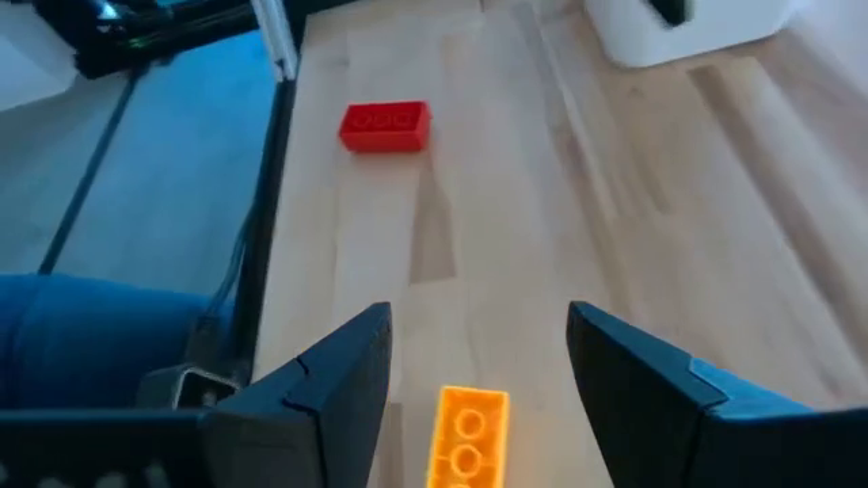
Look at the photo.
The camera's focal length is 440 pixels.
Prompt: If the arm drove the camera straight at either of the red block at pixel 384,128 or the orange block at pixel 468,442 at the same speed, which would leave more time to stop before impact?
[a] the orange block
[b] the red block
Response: b

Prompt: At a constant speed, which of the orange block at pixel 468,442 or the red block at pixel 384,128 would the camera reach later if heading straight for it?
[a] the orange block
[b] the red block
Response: b

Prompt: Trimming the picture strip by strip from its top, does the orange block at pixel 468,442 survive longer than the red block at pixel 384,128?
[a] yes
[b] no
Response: a

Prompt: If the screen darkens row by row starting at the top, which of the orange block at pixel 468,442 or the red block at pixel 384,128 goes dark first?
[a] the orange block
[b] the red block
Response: b

